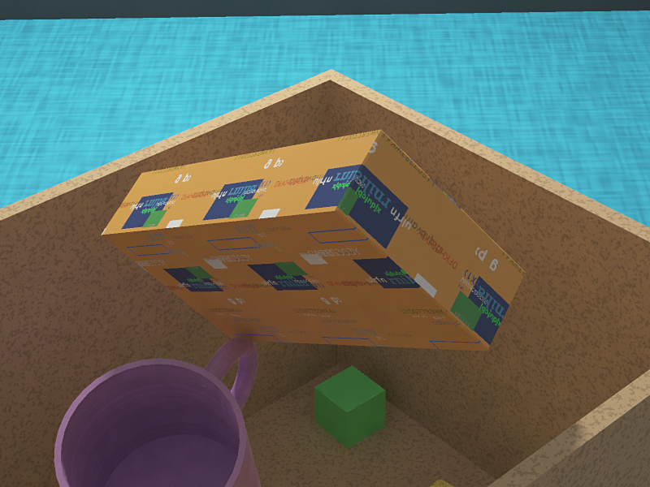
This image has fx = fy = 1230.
In camera coordinates, the block at (349,406) has a depth of 760 millimeters.
In this image, the depth of point (193,429) is roughly 641 millimeters.
From the look of it, the mug at (162,425) is 636 millimeters from the camera.
The range from the camera to the box at (320,247) is 477 millimeters.
